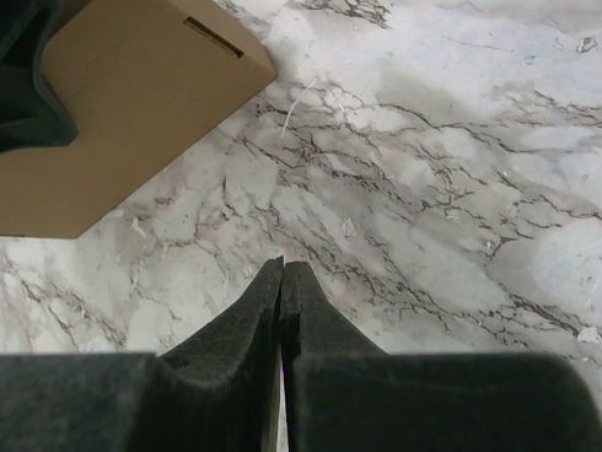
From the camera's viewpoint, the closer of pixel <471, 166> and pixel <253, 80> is pixel <471, 166>.
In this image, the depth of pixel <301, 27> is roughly 298 mm.
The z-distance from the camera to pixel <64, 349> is 355 mm.
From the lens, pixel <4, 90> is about 189 mm away.
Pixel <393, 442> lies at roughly 31 mm from the camera.
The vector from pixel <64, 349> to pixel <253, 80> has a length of 237 mm.
